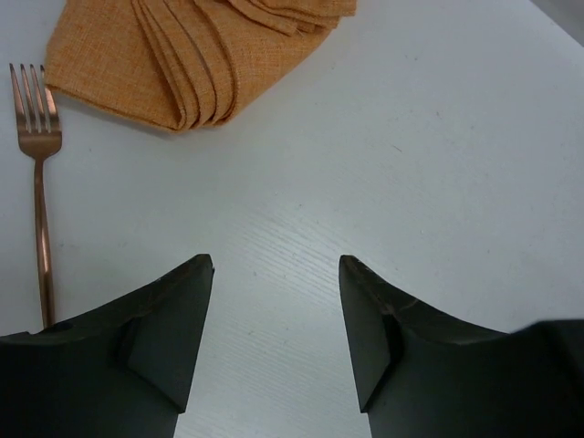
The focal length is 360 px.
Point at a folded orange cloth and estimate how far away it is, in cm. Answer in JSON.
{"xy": [192, 55], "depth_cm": 25.4}
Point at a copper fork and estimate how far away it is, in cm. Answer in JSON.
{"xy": [38, 182], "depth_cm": 23.9}
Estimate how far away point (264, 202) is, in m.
0.279
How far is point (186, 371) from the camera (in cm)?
11.6
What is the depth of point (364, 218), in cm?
30.7
